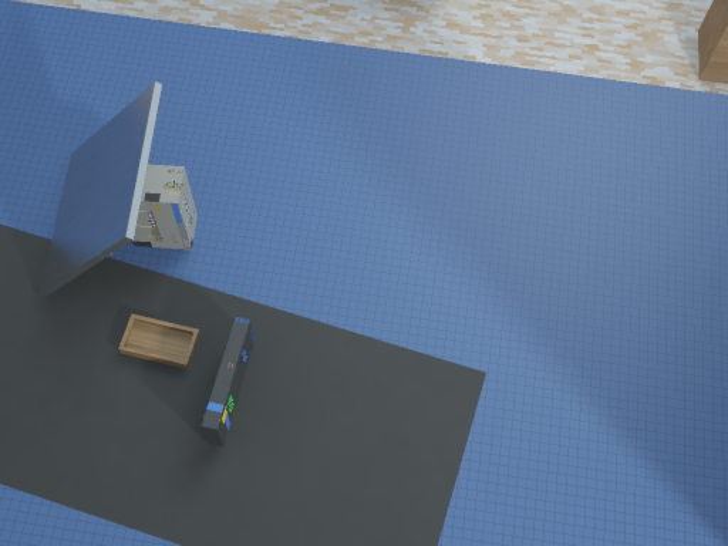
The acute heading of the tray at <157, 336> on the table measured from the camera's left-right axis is 14 degrees.
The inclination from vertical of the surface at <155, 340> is 90 degrees.
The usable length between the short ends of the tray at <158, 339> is 6.3 cm.
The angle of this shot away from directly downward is 27 degrees.
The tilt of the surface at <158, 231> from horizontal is 90 degrees.
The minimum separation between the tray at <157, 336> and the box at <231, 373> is 4.0 cm.
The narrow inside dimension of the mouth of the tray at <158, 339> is 3.1 cm.
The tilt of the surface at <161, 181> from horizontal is 0 degrees.
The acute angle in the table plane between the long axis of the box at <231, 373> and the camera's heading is 10 degrees.
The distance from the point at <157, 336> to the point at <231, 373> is 11.2 cm.
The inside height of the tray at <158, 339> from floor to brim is 0.8 cm.
